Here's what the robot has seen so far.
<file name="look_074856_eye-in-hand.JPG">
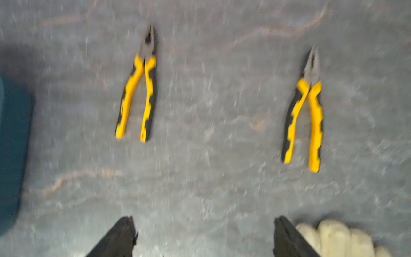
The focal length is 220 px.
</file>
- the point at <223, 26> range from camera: 35 centimetres
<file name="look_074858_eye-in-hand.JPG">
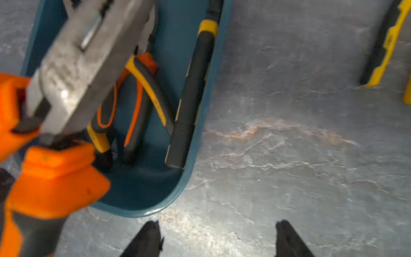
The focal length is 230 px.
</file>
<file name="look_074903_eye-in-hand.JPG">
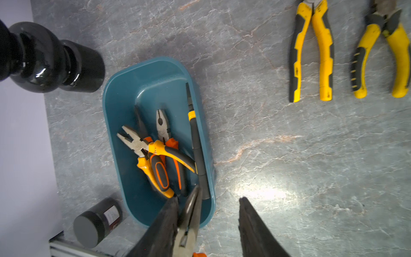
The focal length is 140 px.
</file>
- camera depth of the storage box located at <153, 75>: 25 centimetres
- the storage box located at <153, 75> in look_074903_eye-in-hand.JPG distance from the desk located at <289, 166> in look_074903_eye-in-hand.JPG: 27 centimetres
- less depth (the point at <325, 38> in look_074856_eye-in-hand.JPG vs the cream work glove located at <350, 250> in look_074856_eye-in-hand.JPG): the cream work glove located at <350, 250> in look_074856_eye-in-hand.JPG
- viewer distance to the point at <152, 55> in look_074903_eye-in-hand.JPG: 28 centimetres
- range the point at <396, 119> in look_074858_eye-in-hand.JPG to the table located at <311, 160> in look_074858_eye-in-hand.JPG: 9 centimetres
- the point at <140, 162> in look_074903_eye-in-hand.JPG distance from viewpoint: 25 centimetres
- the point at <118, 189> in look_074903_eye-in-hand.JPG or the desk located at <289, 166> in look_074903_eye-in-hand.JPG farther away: the point at <118, 189> in look_074903_eye-in-hand.JPG
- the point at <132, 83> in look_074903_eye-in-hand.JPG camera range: 26 centimetres
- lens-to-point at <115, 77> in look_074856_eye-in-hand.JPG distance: 35 centimetres
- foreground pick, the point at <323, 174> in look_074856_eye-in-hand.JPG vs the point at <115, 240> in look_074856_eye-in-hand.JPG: the point at <115, 240> in look_074856_eye-in-hand.JPG
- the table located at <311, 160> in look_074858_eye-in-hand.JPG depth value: 22 centimetres
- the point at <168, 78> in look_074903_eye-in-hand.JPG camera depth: 27 centimetres
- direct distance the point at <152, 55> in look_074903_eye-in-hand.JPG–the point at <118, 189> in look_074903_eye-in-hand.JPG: 29 centimetres
